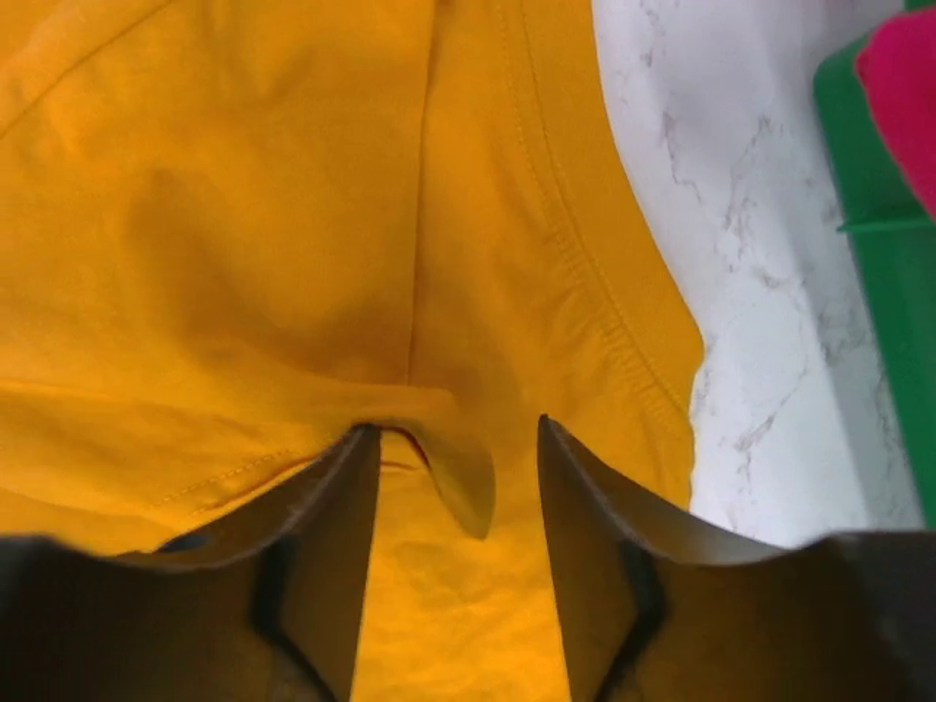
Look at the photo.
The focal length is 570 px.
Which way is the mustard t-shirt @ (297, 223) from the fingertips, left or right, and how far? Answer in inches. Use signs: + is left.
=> 1.8
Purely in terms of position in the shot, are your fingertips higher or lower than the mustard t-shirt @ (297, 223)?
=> lower
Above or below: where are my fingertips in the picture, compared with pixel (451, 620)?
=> above
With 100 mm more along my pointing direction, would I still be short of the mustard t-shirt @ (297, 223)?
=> nope
